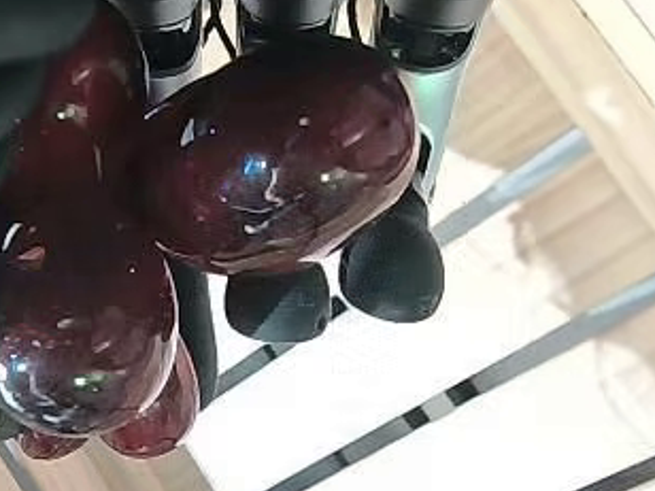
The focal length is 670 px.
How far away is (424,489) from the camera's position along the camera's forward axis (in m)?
0.353

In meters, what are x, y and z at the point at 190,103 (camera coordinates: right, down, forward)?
(-0.019, -0.020, 0.098)

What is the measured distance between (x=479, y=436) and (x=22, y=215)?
0.302m

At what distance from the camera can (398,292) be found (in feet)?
0.427

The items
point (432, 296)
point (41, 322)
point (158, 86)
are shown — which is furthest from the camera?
point (432, 296)

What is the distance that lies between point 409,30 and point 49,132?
0.057 m

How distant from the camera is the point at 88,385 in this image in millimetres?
81

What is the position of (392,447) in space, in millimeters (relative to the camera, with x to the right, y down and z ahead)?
(36, 109, 358)

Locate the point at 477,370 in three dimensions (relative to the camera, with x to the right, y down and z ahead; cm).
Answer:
(7.5, 6.4, 34.5)

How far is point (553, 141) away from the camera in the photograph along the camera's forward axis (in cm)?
33.6

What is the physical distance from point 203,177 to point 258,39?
2.5cm

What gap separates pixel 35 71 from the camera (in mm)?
62

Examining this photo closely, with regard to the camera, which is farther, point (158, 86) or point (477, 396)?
point (477, 396)

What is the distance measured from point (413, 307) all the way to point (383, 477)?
10.07 inches

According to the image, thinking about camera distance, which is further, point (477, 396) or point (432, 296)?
point (477, 396)

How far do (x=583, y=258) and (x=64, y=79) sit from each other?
0.936 ft

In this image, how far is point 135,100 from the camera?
10.1 centimetres

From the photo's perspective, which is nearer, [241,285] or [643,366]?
[241,285]

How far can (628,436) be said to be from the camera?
1.067ft

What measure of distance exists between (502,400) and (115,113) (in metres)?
0.288

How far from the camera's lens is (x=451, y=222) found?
0.350 meters

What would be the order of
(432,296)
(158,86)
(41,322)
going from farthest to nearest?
(432,296) → (158,86) → (41,322)

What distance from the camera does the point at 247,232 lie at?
3.74 inches
